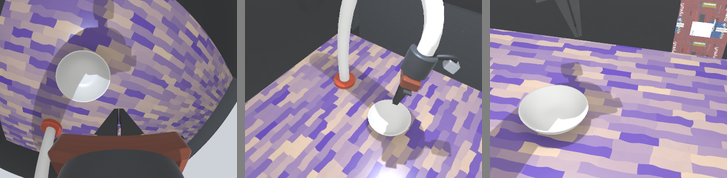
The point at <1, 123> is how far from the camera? around 33.2 cm
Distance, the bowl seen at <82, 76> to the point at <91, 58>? around 6.4 cm
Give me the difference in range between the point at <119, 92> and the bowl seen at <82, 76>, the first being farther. around 6.0 cm
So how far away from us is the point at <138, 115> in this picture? around 46.8 cm
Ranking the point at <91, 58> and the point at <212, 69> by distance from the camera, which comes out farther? the point at <212, 69>
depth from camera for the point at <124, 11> around 27.3 cm
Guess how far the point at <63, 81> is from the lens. around 30.8 cm
